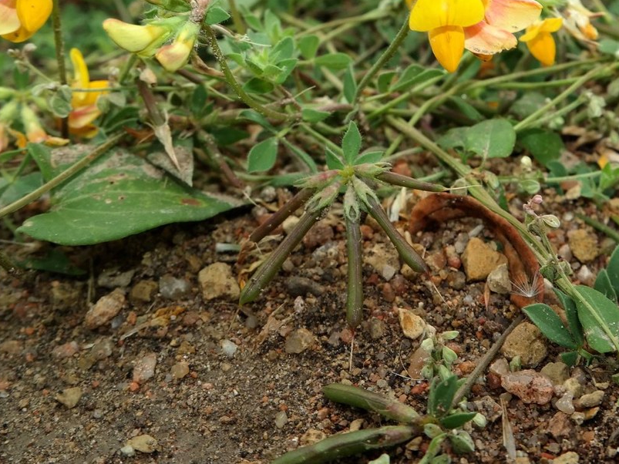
Input: At what distance from the camera does the small pebble @ (528, 386) appear?
(a) 37.6 cm
(b) 10.0 cm
(c) 5.2 cm
(d) 19.4 cm
Output: d
Input: Length of the large green leaf on ground @ (118, 201) (longest side)?
(a) 2.2 cm
(b) 4.2 cm
Output: b
